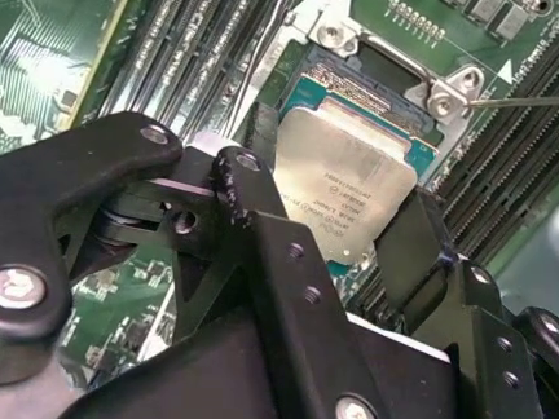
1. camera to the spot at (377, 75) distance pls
That's 17.4 cm.
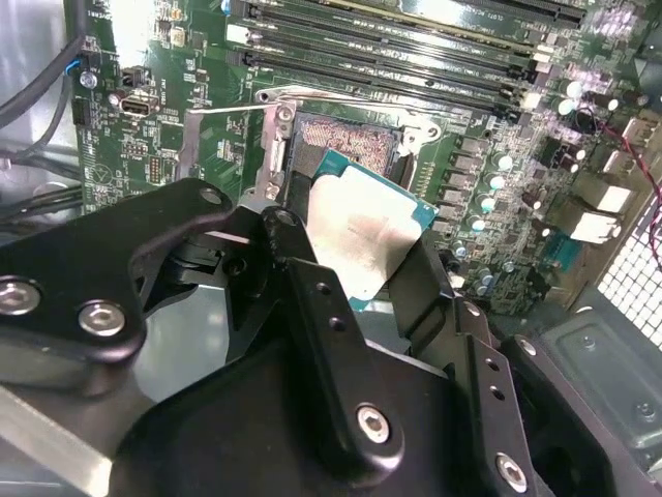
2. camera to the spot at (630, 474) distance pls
That's 8.3 cm.
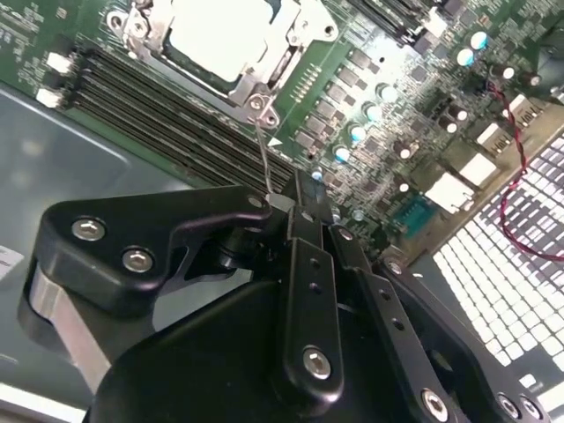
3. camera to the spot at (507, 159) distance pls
That's 19.0 cm.
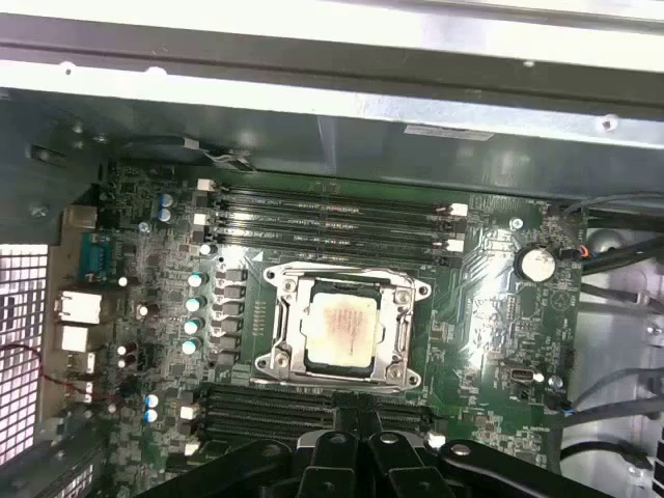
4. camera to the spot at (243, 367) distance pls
That's 26.2 cm.
